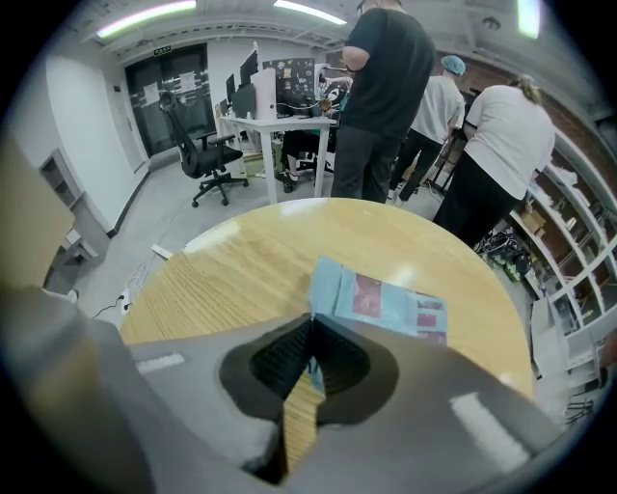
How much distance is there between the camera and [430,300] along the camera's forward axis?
0.425 feet

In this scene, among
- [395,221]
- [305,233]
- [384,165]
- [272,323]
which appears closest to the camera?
[272,323]

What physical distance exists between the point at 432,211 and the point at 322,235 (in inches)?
85.76

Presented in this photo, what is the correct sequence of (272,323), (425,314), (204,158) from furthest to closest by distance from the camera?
(204,158)
(425,314)
(272,323)

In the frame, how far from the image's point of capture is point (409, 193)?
139.8cm

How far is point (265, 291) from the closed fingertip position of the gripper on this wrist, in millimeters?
53

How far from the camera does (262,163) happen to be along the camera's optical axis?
1.723 meters

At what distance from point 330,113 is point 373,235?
1260 mm

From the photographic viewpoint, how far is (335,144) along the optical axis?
144.0 centimetres

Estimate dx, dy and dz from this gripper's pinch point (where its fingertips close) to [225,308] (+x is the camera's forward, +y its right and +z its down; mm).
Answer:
(19, -80, 12)

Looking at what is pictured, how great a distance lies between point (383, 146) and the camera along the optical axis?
632mm

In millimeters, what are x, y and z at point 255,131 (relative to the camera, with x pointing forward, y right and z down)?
(1426, -675, -1330)

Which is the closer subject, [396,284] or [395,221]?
[396,284]

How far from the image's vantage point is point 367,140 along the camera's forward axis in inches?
23.74

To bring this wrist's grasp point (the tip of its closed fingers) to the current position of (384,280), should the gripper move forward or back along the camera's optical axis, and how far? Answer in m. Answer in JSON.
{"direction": "forward", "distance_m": 0.049}

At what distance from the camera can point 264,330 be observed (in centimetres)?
7.5

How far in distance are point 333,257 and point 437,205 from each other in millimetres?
2512

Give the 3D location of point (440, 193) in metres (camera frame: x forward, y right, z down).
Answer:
(2.037, 2.278, -0.888)

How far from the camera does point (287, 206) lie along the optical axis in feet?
0.746

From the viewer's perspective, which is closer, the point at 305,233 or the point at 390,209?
the point at 305,233

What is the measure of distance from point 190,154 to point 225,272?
146.5cm

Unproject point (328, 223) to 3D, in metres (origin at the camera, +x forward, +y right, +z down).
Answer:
(0.210, 0.023, -0.029)

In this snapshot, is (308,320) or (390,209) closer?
(308,320)

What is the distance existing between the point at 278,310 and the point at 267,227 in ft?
0.376

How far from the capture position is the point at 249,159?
63.64 inches

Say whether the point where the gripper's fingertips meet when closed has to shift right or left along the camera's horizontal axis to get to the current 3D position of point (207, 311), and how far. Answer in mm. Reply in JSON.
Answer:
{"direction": "left", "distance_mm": 99}

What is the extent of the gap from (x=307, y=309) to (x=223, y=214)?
1460mm
